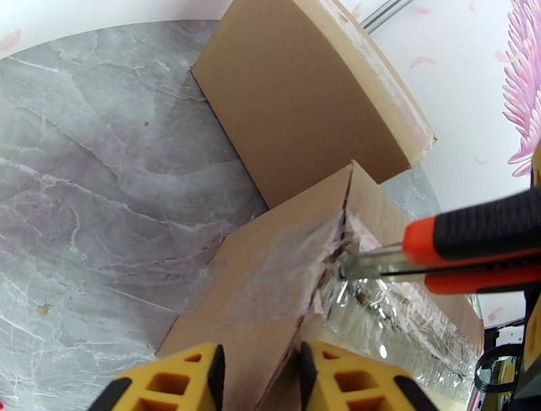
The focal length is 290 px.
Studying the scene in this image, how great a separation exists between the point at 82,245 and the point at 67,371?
0.351ft

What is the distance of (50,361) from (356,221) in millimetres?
241

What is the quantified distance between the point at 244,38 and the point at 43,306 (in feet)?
0.977

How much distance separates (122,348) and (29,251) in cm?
11.1

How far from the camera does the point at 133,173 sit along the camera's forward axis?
0.239 metres

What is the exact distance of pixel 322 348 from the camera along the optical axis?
0.081m

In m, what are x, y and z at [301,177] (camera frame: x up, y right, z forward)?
(0.031, 0.034, 0.257)

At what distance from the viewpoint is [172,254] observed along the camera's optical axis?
0.237m

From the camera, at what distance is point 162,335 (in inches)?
8.18

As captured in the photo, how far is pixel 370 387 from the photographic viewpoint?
2.44 inches

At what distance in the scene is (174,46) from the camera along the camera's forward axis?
0.312 meters

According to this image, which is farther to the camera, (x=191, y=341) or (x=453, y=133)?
(x=453, y=133)

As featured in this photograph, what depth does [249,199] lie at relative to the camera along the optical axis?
30.1 centimetres

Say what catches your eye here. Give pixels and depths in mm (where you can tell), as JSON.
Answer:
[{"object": "orange-and-black utility knife", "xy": [473, 237], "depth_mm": 52}, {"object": "taped brown cardboard box", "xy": [257, 290]}]

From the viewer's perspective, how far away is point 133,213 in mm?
228

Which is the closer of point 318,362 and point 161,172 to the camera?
point 318,362

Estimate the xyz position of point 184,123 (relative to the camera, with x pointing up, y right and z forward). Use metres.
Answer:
(0.095, -0.085, 0.286)

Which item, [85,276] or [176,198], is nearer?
[85,276]
